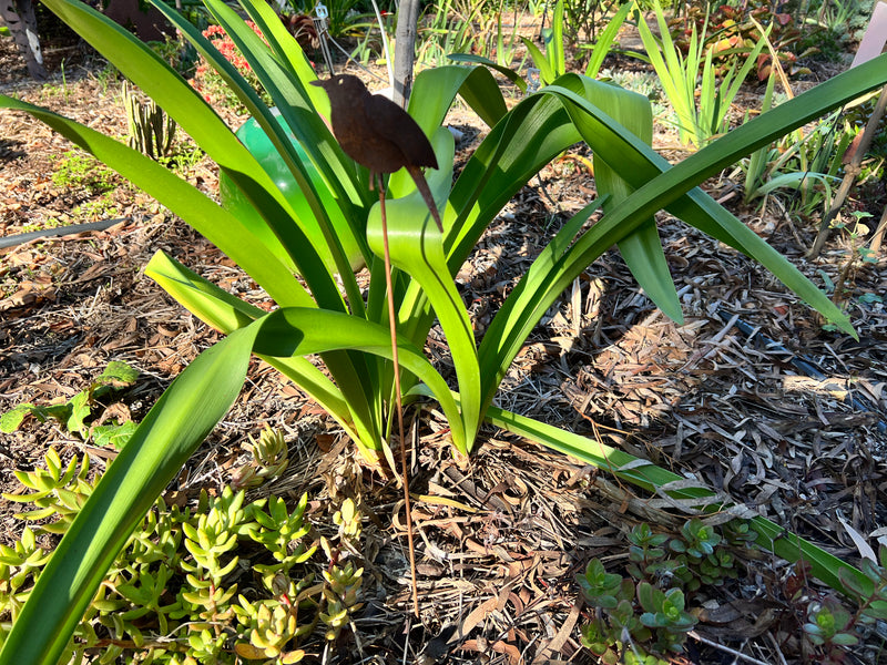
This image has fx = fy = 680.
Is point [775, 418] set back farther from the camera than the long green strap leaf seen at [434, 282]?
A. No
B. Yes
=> B
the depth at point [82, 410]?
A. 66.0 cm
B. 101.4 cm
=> B
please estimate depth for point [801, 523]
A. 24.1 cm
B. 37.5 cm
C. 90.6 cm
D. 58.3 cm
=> C
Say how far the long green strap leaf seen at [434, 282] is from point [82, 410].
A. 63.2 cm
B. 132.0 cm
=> A
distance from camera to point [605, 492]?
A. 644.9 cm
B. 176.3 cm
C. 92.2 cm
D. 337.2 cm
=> C
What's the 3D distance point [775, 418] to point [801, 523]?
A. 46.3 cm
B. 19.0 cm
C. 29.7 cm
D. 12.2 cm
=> B
